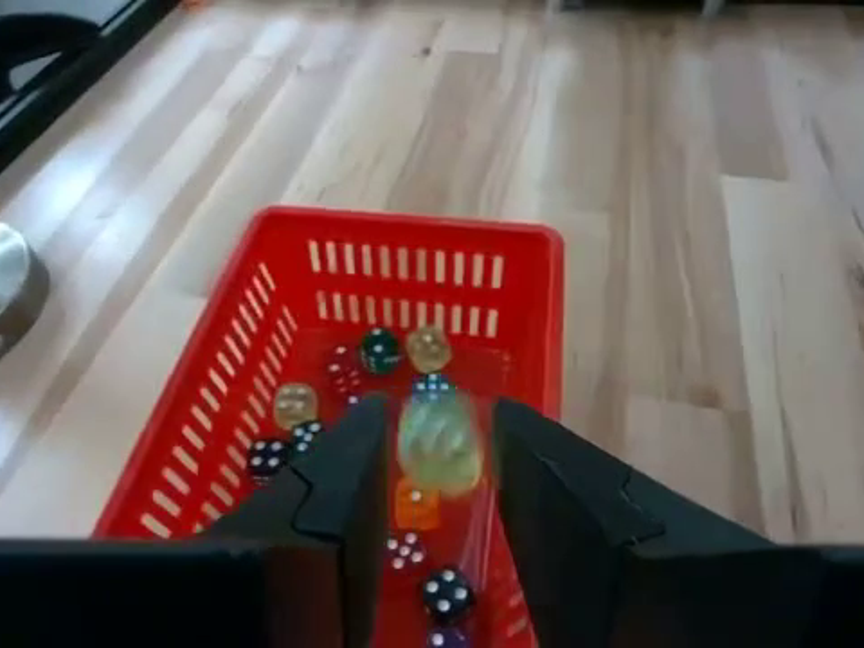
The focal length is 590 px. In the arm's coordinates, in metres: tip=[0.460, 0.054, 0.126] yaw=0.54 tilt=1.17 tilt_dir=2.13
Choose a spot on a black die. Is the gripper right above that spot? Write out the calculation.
Black die: at (449, 596)
Where the gripper would land: (440, 616)
Error right in the image ≈ 0.002 m
Error up in the image ≈ 0.006 m
Image right, in the arm's axes = (cos(yaw), sin(yaw)) = (cos(0.54), sin(0.54)) = (0.858, 0.514)
Image up, in the arm's axes = (-sin(yaw), cos(yaw)) = (-0.514, 0.858)
Move = error right × image right + error up × image up = 0.002 × (0.858, 0.514) + 0.006 × (-0.514, 0.858) = (-0.001, 0.006) m
Target = tip + move = (0.460, 0.054) + (-0.001, 0.006) = (0.459, 0.060) m
Length of the move = √((-0.001)² + 0.006²) = 0.006 m
Lined up (within 0.02 m)? 0.006 < 0.02, so yes
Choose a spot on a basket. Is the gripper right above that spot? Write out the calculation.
Basket: at (333, 272)
Where the gripper would land: (440, 616)
Error right in the image ≈ -0.035 m
Error up in the image ≈ 0.117 m
Image right, in the arm's axes = (cos(yaw), sin(yaw)) = (cos(0.54), sin(0.54)) = (0.858, 0.514)
Image up, in the arm's axes = (-sin(yaw), cos(yaw)) = (-0.514, 0.858)
Move = error right × image right + error up × image up = -0.035 × (0.858, 0.514) + 0.117 × (-0.514, 0.858) = (-0.090, 0.082) m
Target = tip + move = (0.460, 0.054) + (-0.090, 0.082) = (0.370, 0.136) m
Length of the move = √((-0.090)² + 0.082²) = 0.122 m
Lined up (within 0.02 m)? 0.122 ≥ 0.02, so no
